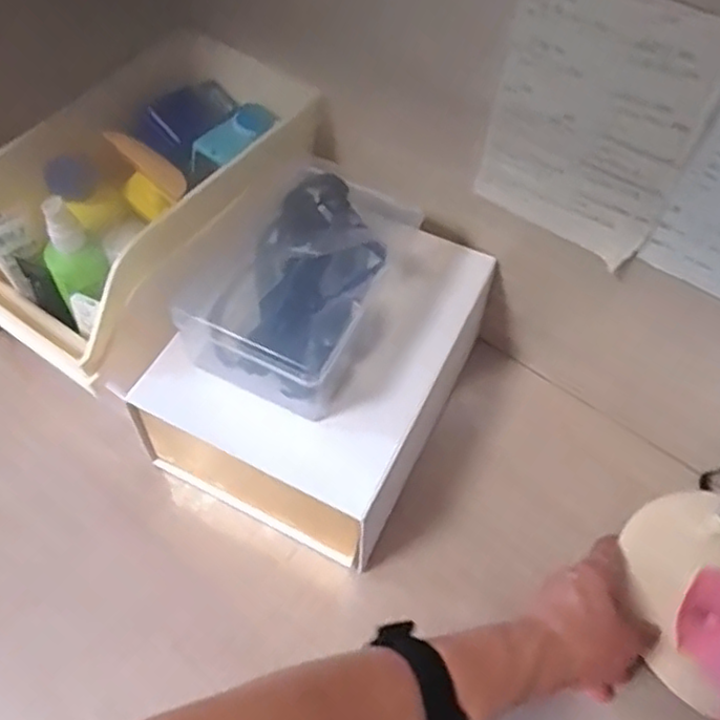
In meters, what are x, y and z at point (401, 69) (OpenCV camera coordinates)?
(0.035, -0.244, 0.580)

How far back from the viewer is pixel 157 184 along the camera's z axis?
21.92 inches

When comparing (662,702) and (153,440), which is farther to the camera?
(153,440)

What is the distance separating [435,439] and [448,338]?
0.108 meters

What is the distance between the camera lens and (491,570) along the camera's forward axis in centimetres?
54.5

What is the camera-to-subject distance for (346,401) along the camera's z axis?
480 mm

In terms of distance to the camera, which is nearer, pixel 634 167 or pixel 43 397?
pixel 634 167

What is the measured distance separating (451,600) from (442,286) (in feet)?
0.777

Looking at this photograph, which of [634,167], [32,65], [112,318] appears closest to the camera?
[634,167]

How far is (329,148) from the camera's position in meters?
0.576

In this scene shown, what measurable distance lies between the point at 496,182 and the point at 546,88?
0.086 metres

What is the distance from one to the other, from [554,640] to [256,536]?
0.758 ft

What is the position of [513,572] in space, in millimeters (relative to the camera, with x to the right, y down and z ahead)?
(117, 162, 547)

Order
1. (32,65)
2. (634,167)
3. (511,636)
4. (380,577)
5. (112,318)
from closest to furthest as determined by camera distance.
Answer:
(511,636), (634,167), (112,318), (380,577), (32,65)

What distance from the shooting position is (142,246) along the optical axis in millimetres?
461

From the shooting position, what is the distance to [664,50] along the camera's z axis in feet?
1.217

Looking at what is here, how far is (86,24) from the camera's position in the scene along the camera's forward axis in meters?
0.591

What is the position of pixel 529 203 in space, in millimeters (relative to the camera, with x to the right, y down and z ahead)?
(121, -113, 502)

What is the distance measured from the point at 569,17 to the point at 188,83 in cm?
32.5

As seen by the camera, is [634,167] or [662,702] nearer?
[634,167]

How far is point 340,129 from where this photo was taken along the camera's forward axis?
2.033ft

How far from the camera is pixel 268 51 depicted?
2.011 ft

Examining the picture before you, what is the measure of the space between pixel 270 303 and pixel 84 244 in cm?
14.4
